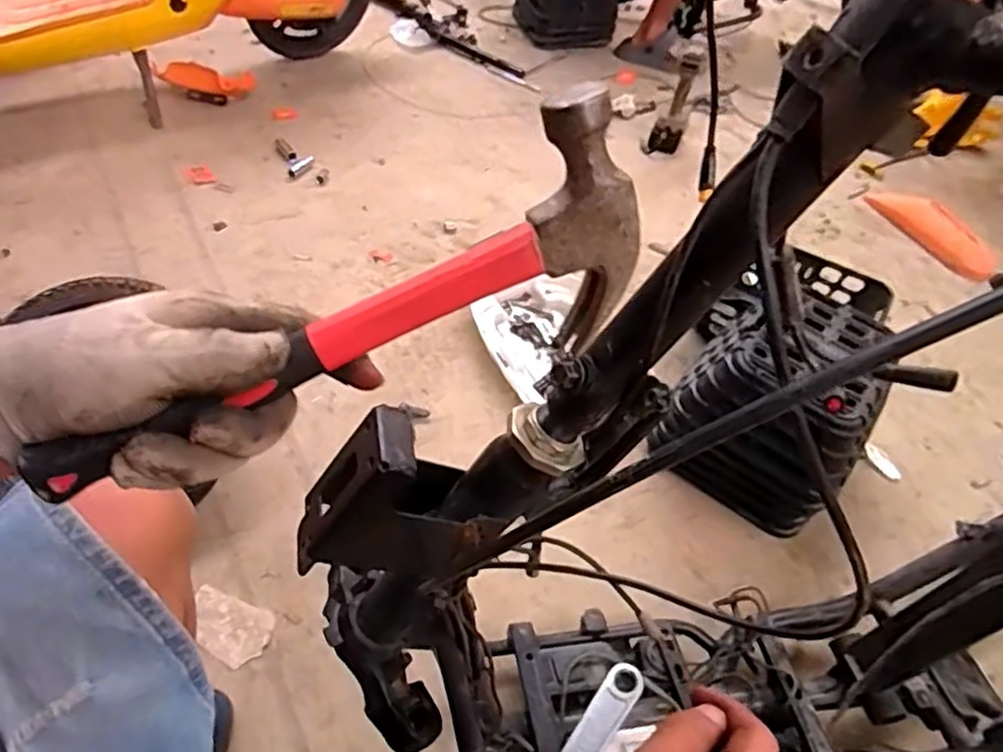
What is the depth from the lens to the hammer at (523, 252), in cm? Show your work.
Edge pixels: (34, 493), (610, 112)
Actual span parallel to the image plane ~ 29.4 cm
Span in the image = sqrt((610 - 34)**2 + (493 - 112)**2) = 691 px
Focal length ~ 690 px
Distance from the camera = focal length * actual span / span in the image = 690 * 29.4 / 691 = 29.4 cm
